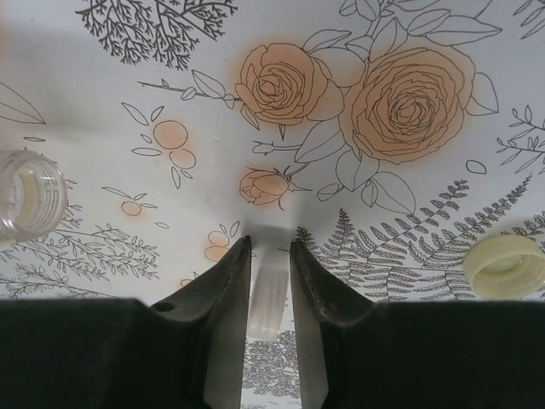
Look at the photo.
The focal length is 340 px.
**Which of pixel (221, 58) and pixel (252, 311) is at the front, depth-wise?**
Pixel (221, 58) is nearer.

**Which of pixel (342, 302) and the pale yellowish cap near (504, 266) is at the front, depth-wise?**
Pixel (342, 302) is nearer.

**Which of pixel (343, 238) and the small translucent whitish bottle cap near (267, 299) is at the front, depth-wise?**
Pixel (343, 238) is nearer.

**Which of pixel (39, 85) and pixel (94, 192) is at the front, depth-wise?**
Pixel (39, 85) is nearer.

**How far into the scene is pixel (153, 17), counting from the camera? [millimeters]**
Depth: 95 mm.

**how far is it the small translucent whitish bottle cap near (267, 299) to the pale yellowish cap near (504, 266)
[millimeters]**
Looks like 110 mm.

